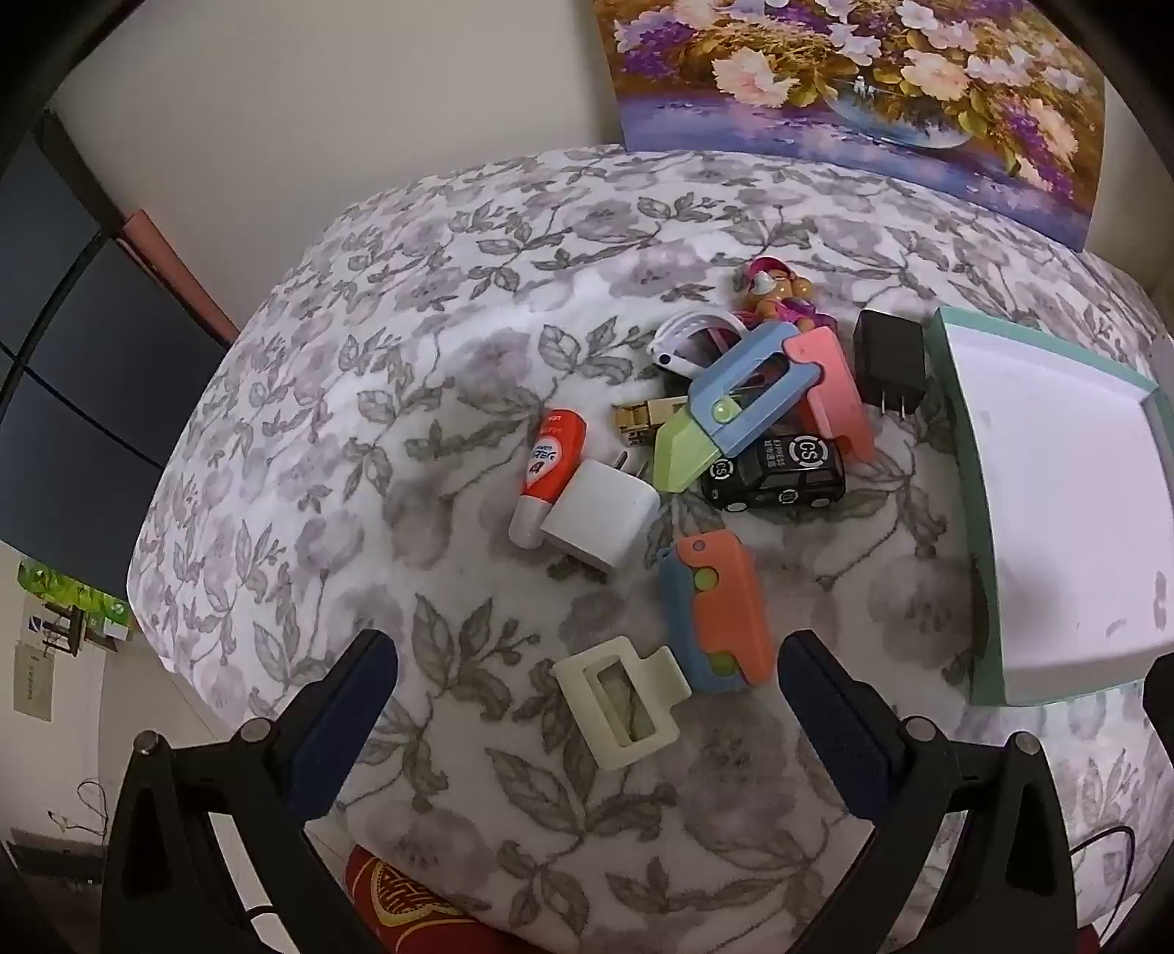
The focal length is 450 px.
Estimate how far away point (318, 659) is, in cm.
23.7
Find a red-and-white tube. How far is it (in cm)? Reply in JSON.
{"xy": [556, 452], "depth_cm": 23.0}
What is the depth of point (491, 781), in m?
0.187
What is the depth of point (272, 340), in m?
0.425
